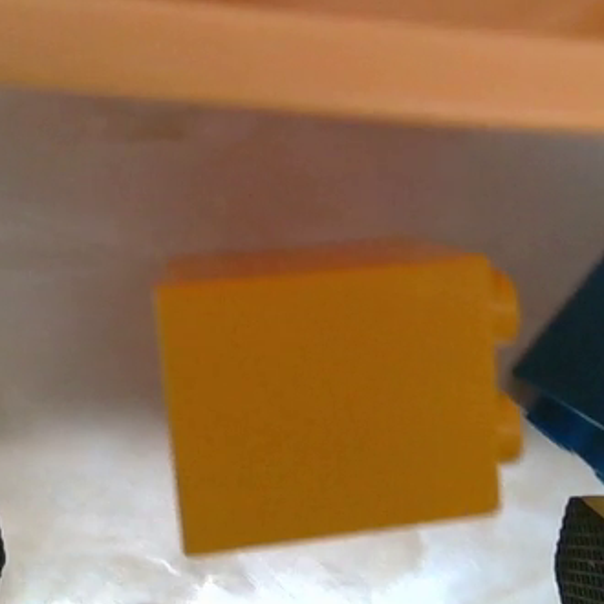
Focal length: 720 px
Q: Which vertical direction in the frame gets the orange container located at (x=249, y=41) over to the orange-yellow lego located at (x=332, y=398)?
A: down
Q: which direction in depth does the orange container located at (x=249, y=41) travel to get to the orange-yellow lego located at (x=332, y=398): farther from the camera or closer to it?
A: farther
